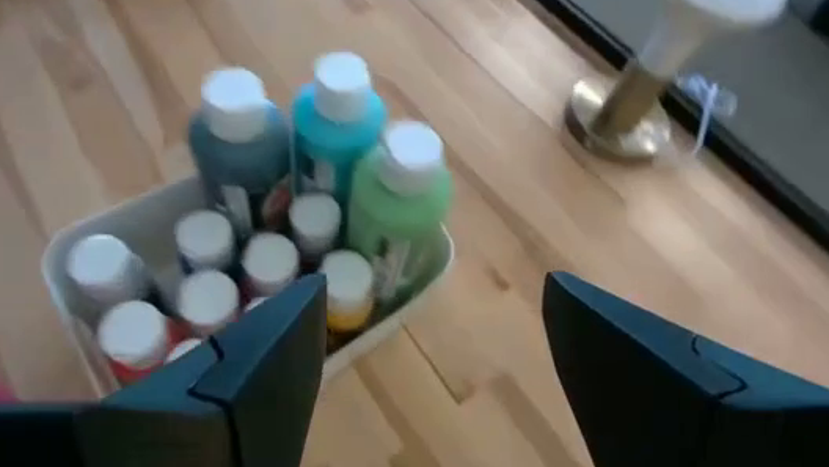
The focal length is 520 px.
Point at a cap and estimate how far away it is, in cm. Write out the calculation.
Position in the image: (341, 66)
Edge pixels: (343, 52), (343, 121)
Size in the image = 121 − 52 = 69 px
Physical size ≈ 3.4 cm
Distance = focal length × physical size / size in the image = 520 × 3.4 / 69 = 25.6 cm
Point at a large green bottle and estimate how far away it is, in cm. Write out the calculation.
Position in the image: (404, 189)
Edge pixels: (351, 194), (438, 226)
Size in the image = √((438 − 351)² + (226 − 194)²) = 93 px
Physical size ≈ 4.4 cm
Distance = focal length × physical size / size in the image = 520 × 4.4 / 93 = 24.6 cm
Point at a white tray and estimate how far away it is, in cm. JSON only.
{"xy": [142, 220], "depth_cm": 30.2}
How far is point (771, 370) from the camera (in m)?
0.066
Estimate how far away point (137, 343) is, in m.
0.230
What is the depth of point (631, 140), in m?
0.465
